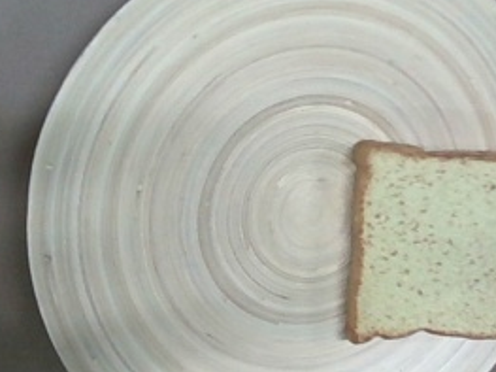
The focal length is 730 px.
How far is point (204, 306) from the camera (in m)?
0.397
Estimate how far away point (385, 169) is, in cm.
40.0
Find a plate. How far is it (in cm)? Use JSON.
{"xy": [189, 201], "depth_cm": 37.8}
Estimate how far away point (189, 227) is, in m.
0.382
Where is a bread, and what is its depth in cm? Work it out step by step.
Position in the image: (470, 240)
Edge pixels: (467, 337), (474, 154)
Span in pixels = sqrt((474 - 467)^2 + (337 - 154)^2) = 183 px
True span ≈ 10.8 cm
Distance from the camera = focal length * true span / span in pixels = 730 * 10.8 / 183 = 43.1 cm
